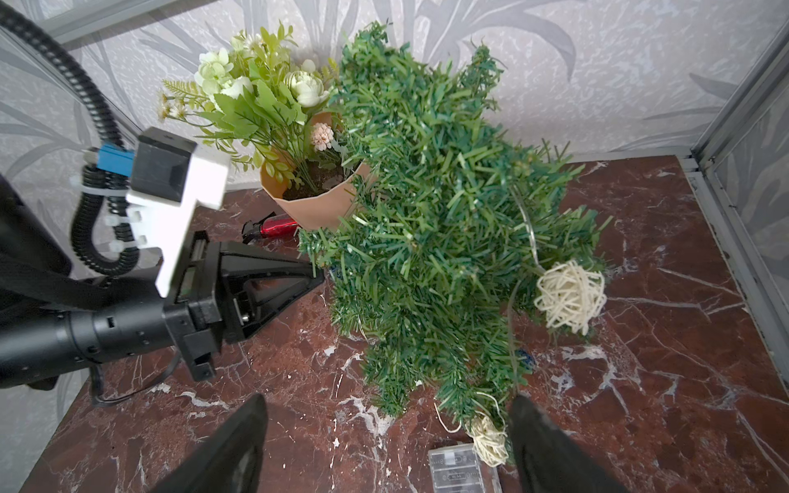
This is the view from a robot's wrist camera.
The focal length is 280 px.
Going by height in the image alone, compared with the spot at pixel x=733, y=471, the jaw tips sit higher.
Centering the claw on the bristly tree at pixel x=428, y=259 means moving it 0.024 metres right and 0.009 metres up.
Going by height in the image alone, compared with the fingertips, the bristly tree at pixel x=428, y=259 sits higher.
